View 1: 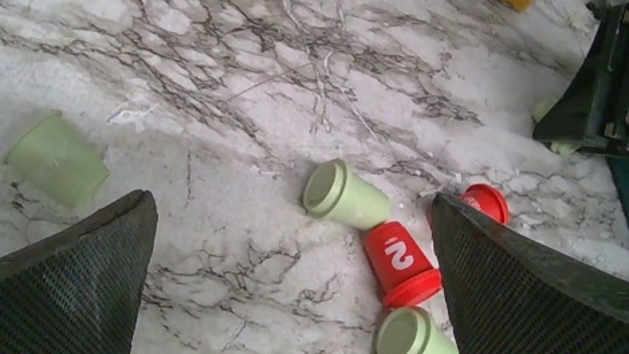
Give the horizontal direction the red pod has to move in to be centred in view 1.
Left.
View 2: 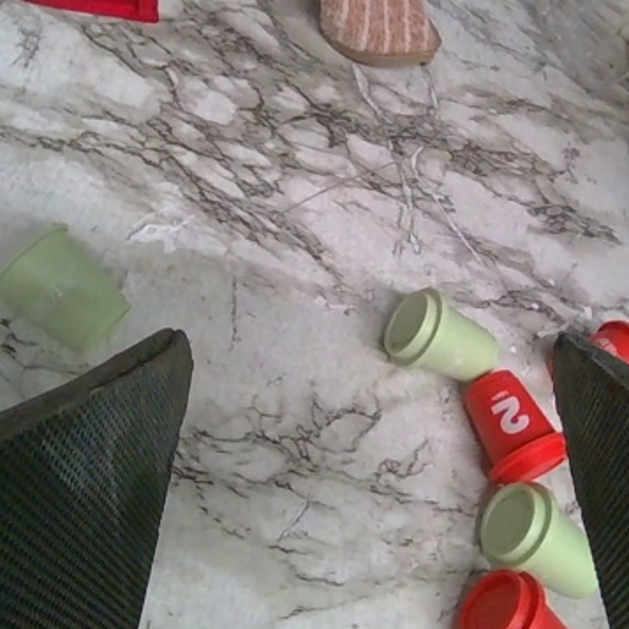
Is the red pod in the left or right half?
Right.
